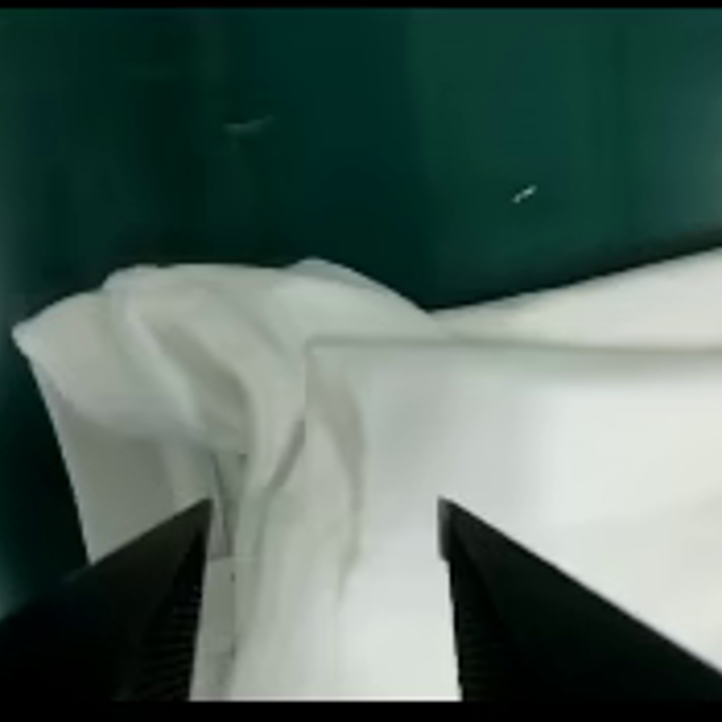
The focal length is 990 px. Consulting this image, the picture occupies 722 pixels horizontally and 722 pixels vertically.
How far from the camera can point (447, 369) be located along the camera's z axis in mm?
263

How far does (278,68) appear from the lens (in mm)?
246

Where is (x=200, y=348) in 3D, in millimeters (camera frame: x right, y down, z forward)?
(-39, -3, 240)

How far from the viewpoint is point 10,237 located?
23.0cm

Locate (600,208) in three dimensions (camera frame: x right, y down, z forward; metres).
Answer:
(0.066, -0.042, 0.275)

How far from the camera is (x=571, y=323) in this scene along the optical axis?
0.276 meters

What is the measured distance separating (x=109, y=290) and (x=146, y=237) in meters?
0.016

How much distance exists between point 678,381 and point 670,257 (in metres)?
0.035

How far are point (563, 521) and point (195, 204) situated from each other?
0.133 m

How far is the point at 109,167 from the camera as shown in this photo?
23.6 cm

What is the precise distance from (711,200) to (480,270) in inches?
2.90

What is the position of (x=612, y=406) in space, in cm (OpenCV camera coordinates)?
(7.0, 1.3, 27.7)

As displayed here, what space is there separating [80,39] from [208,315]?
71 millimetres

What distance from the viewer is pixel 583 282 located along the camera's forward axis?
277mm

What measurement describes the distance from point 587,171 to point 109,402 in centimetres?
14.2

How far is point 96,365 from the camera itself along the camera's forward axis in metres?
0.235

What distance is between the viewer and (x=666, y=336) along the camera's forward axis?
0.940 ft

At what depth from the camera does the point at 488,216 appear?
267 mm
